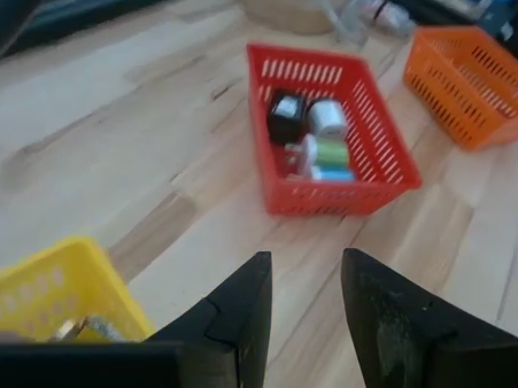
Q1. From the camera, how far is the yellow basket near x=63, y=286? A rough figure will do.
A1. About 188mm

Q2. Which side of the fingers is the yellow basket on, and how far over? A rough figure will do.
A2. Left 119mm

